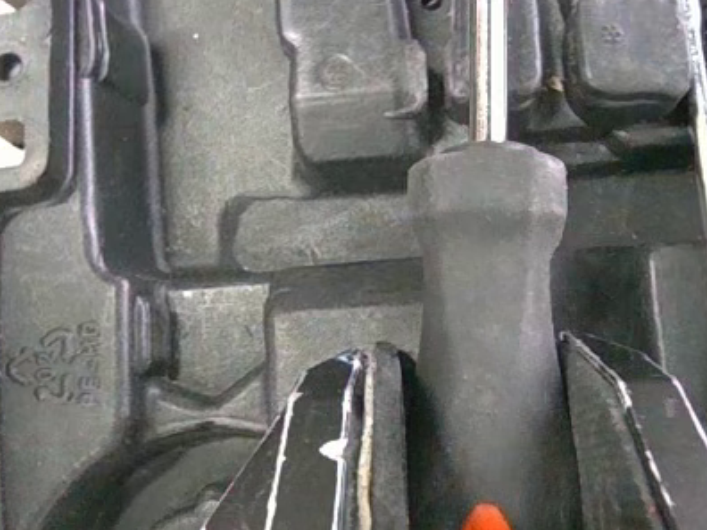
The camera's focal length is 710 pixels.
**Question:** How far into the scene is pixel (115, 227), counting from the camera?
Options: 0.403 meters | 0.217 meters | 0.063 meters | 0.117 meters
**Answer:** 0.117 meters

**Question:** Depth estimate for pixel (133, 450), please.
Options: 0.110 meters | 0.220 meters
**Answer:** 0.110 meters

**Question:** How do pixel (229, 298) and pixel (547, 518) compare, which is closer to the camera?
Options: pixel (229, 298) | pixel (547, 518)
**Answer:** pixel (547, 518)

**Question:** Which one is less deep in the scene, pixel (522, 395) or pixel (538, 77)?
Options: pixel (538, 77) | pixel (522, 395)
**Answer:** pixel (522, 395)

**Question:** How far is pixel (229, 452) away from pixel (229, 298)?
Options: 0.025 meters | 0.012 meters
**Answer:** 0.025 meters

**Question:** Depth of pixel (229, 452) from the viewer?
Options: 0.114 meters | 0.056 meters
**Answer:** 0.114 meters

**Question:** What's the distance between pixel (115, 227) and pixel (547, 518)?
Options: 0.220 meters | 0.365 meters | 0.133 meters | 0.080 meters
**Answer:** 0.080 meters

